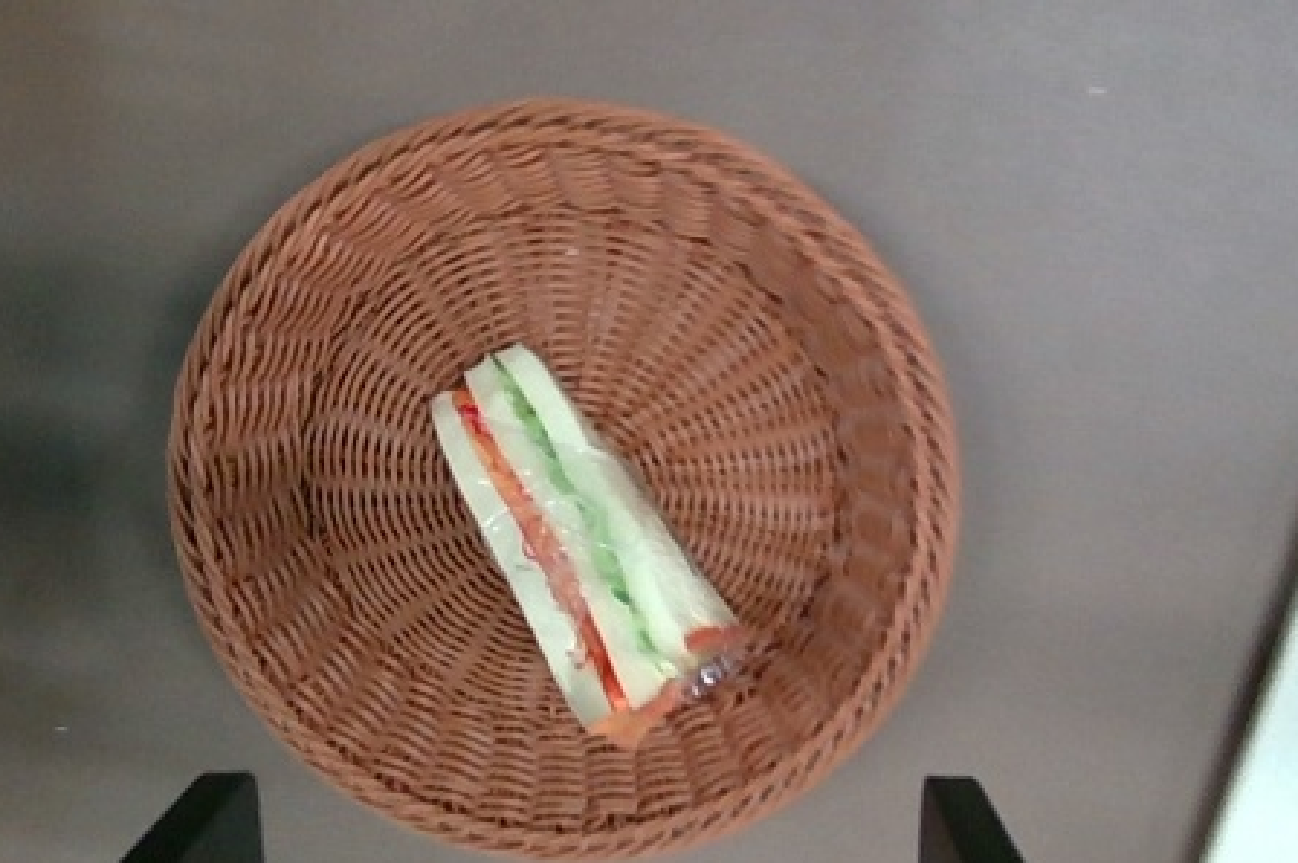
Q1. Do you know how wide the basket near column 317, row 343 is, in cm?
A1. around 29.1 cm

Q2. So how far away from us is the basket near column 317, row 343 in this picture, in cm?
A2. around 44.0 cm

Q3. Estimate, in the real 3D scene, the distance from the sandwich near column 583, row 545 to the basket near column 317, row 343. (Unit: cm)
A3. around 14.5 cm

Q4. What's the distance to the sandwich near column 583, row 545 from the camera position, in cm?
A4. around 38.0 cm

